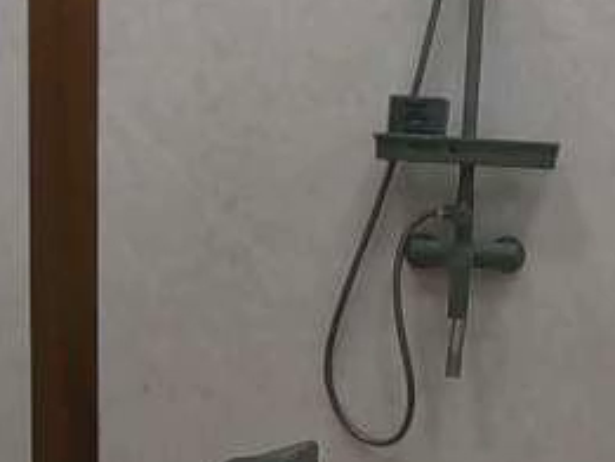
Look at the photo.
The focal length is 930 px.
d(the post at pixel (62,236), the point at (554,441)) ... 100cm
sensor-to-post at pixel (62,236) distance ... 78cm
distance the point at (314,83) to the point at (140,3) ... 31cm
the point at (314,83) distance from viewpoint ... 155cm
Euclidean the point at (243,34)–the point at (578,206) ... 61cm
